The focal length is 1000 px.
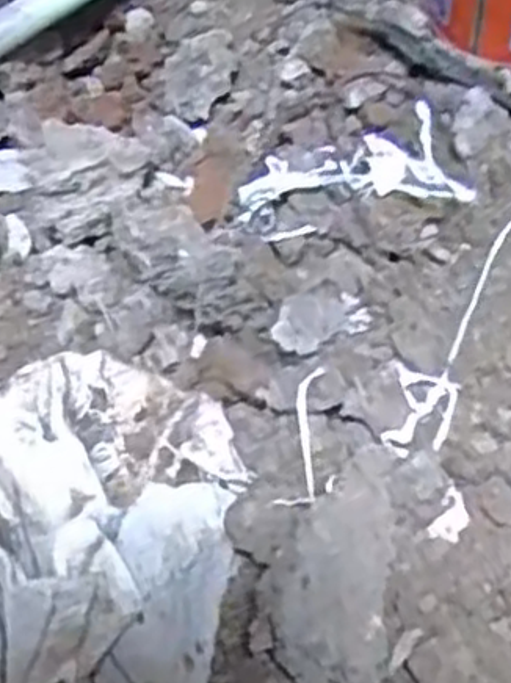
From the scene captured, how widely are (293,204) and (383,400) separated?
112mm

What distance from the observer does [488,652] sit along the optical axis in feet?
1.347

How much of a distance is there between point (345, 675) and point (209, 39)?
0.349 m

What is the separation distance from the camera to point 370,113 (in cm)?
52.9

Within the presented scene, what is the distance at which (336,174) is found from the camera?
0.495 metres

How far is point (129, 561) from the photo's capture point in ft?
1.231

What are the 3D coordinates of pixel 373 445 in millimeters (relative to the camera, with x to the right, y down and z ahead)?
(52, 45, 442)

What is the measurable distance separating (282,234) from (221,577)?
0.176 metres

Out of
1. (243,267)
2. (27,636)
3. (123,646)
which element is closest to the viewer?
(27,636)

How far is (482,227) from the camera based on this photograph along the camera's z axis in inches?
19.78

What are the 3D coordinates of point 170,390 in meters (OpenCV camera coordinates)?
(-0.041, 0.023, 0.484)

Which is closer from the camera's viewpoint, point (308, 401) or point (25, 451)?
point (25, 451)

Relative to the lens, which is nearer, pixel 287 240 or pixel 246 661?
pixel 246 661

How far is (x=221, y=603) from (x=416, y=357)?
0.487 ft

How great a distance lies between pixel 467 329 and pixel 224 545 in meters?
0.159

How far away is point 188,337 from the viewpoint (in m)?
0.494

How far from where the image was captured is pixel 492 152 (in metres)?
0.521

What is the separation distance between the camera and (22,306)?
0.529 metres

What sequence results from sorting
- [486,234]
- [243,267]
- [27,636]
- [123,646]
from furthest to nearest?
[486,234]
[243,267]
[123,646]
[27,636]

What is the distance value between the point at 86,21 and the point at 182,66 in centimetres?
7.1

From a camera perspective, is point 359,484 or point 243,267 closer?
point 359,484

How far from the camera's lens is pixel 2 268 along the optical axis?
53.2 cm

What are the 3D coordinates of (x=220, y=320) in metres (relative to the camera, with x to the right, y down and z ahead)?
(-0.016, -0.010, 0.469)
